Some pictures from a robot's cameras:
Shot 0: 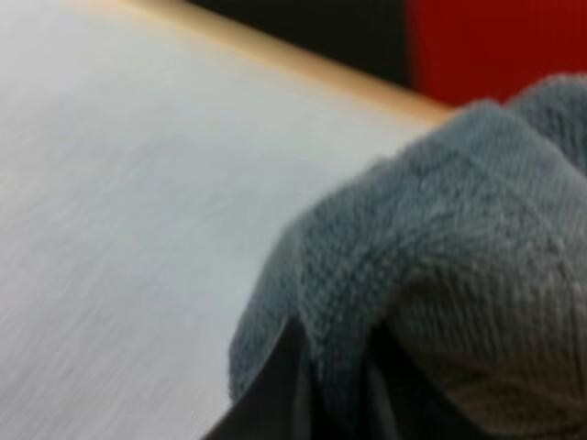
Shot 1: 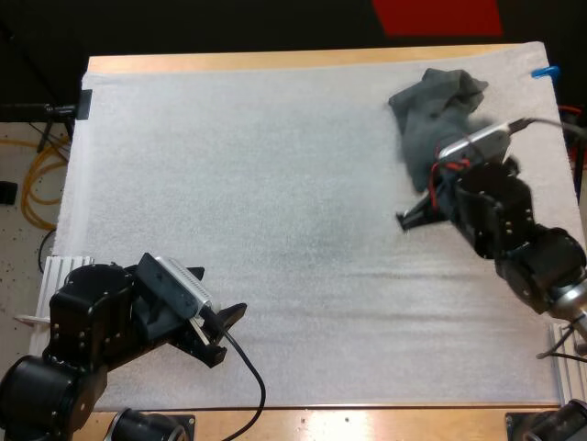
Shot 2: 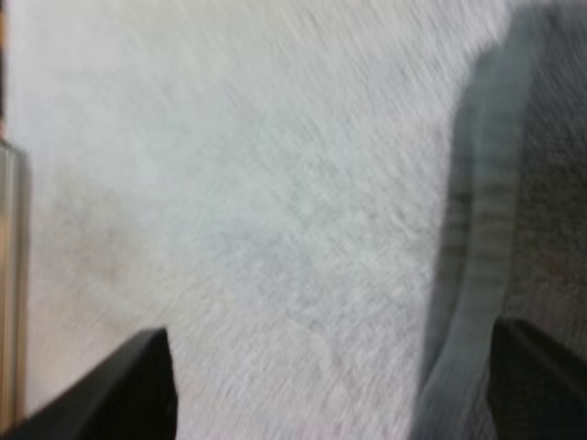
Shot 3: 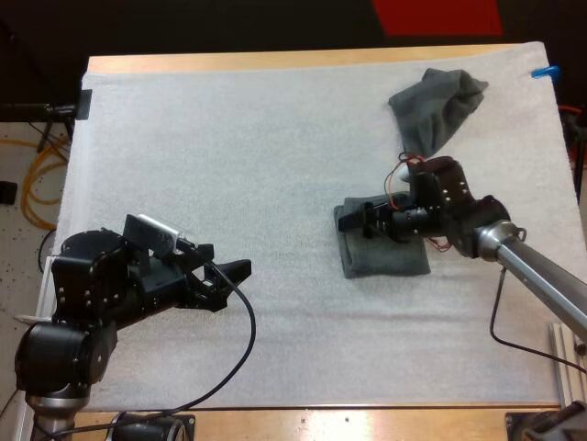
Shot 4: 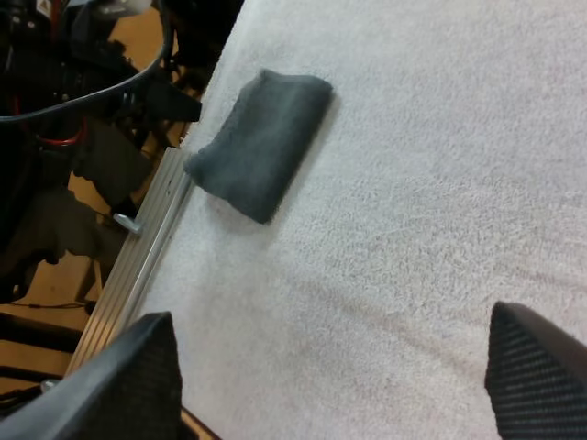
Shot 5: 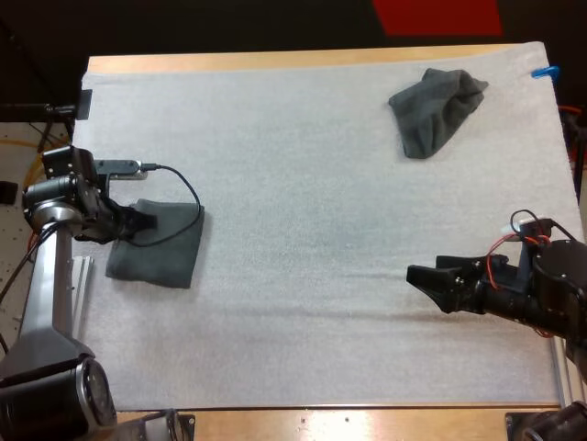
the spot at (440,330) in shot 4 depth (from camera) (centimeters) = 37.8
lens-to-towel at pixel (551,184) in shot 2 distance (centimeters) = 16.8
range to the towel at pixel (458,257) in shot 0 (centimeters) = 10.0
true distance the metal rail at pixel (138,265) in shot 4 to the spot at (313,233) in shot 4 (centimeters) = 29.7
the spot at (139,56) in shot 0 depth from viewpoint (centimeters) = 48.8
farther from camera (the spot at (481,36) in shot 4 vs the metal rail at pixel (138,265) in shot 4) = metal rail at pixel (138,265) in shot 4
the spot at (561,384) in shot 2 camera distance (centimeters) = 11.0
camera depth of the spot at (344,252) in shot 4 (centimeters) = 46.7
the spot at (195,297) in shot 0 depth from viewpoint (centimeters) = 36.3
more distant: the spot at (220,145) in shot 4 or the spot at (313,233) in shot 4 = spot at (220,145) in shot 4
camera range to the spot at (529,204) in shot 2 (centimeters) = 17.3
